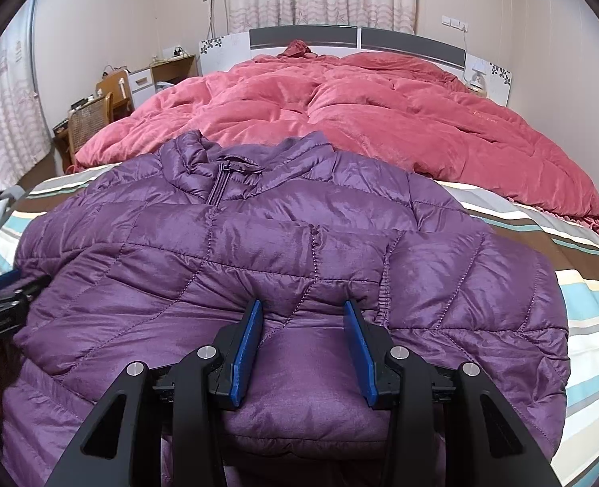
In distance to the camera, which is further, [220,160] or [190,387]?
[220,160]

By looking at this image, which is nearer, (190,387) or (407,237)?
(190,387)

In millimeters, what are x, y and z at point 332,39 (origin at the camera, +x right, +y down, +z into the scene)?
(242, -1608, 1445)

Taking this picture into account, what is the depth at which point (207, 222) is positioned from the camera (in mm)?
141

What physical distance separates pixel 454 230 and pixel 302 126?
12.58 inches

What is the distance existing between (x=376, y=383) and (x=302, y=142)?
0.210 m

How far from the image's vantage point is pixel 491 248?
11.6cm

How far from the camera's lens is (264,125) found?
0.389 m

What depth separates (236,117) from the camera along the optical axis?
41.1cm

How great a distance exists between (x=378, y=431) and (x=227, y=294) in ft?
0.313

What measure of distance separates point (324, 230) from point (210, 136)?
34.3cm

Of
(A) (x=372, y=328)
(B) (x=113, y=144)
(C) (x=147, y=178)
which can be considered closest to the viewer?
(A) (x=372, y=328)

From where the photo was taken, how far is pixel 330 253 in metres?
0.124

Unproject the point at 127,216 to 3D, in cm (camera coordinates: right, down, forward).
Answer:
(-12.9, -2.1, 15.3)

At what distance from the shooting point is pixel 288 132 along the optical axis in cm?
37.1

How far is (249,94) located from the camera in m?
0.507

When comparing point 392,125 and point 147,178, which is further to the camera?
point 392,125

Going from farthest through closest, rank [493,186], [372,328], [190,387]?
[493,186] → [372,328] → [190,387]

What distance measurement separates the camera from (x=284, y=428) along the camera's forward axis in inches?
2.47

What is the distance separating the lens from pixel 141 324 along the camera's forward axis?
0.108 metres

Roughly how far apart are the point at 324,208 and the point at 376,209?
0.112 feet

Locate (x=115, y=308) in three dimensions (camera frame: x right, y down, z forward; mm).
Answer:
(-109, 37, 112)

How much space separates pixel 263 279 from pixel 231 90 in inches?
23.58
